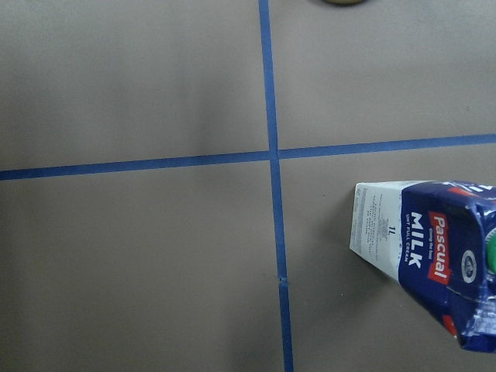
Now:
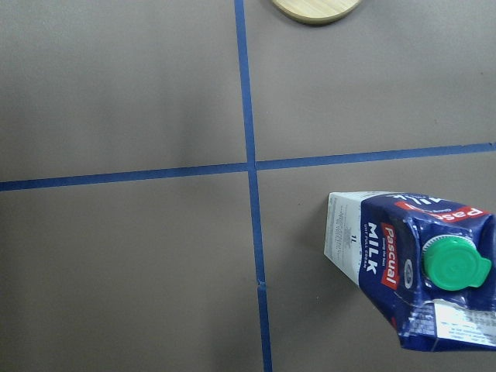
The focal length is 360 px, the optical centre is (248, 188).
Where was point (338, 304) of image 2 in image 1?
[363, 302]
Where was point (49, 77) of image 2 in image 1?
[57, 58]
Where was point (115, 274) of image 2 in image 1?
[128, 269]
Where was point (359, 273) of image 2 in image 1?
[400, 268]
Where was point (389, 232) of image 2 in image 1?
[439, 222]
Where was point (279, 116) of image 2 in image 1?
[303, 102]
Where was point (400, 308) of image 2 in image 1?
[458, 305]
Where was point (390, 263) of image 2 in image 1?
[439, 255]
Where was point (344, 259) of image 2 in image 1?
[378, 252]
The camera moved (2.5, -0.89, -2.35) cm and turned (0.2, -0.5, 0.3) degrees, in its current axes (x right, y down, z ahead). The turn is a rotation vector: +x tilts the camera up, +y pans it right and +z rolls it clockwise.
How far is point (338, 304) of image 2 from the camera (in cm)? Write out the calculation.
Same point in image 1: (363, 302)
Lens distortion: small
With the camera's turn undone = (363, 302) rotated by (-0.2, 0.5, -0.3) degrees = (367, 303)
Disparity in x = 367 - 338 = 29 px
Pixels from centre = 367 - 248 = 119 px
Depth = (focal length × move right - pixels from centre × move ahead) / disparity = (360 × 2.5 - 119 × (-2.35)) / 29 = (900 - (-279.65)) / 29 = 1179.65 / 29 = 40.7 cm
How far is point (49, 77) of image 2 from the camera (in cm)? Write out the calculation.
Same point in image 1: (57, 58)
Lens distortion: small
With the camera's turn undone = (57, 58) rotated by (-0.2, 0.5, -0.3) degrees = (61, 61)
Disparity in y = 61 - 77 = -16 px
Pixels from centre = 61 - 188 = -127 px
Depth = (focal length × move down - pixels from centre × move ahead) / disparity = (360 × (-0.89) - (-127) × (-2.35)) / (-16) = (-320.4 - 298.45) / (-16) = -618.85 / (-16) = 38.7 cm
